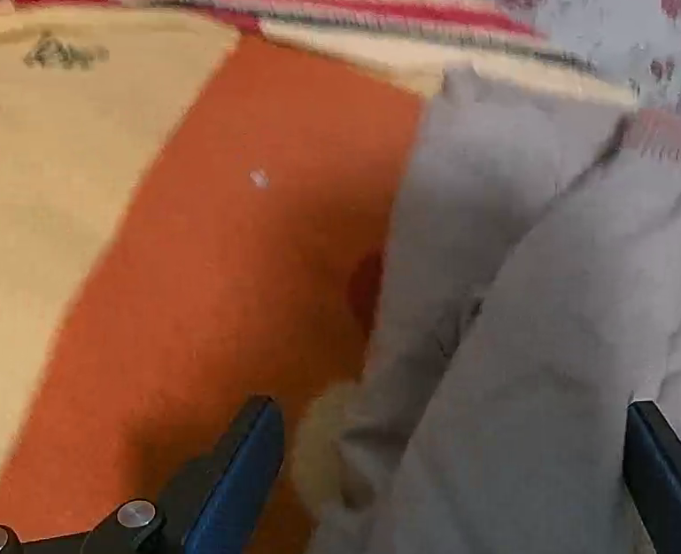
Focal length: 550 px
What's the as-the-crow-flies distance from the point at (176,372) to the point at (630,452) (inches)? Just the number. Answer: 4.7
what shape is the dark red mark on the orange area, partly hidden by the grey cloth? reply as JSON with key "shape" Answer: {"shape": "rounded"}
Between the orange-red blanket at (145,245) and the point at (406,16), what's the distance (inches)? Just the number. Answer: 6.3
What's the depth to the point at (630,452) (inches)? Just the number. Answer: 3.8
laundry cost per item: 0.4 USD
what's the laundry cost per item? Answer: 0.4 USD
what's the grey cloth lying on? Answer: a colourful patterned blanket
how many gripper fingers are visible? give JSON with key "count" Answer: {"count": 2}
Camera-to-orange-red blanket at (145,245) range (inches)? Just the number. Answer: 6.6
